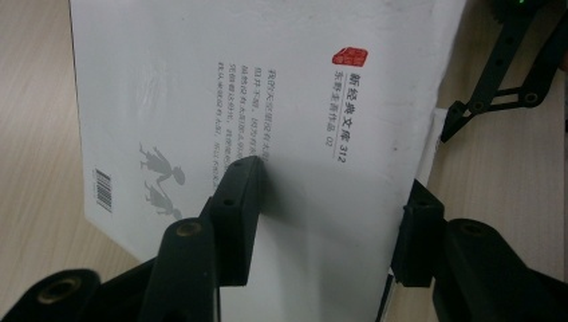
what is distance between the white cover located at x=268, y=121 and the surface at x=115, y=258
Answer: 21 centimeters.
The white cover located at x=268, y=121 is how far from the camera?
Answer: 11 centimeters.
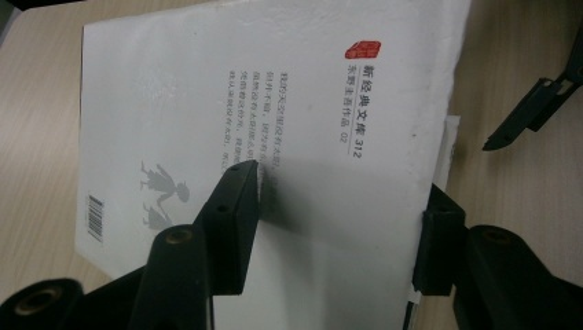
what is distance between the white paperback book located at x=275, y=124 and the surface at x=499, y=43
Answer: 18 centimeters.
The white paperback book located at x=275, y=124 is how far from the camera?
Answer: 11 centimeters.
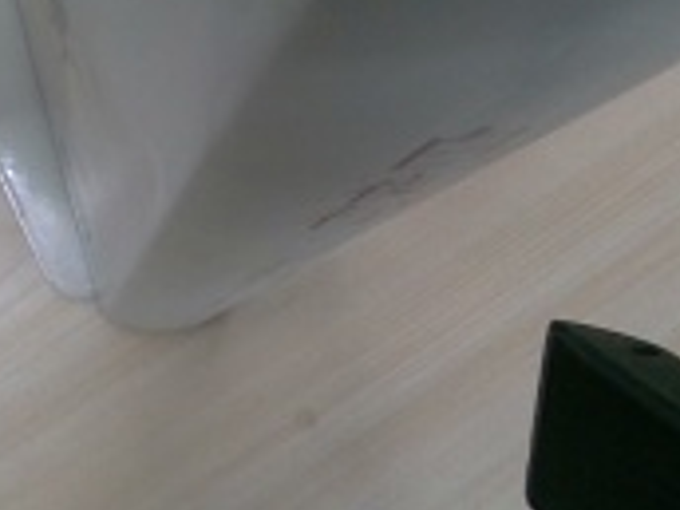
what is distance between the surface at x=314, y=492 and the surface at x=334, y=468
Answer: 1 centimeter.
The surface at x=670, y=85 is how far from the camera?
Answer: 31 centimeters.
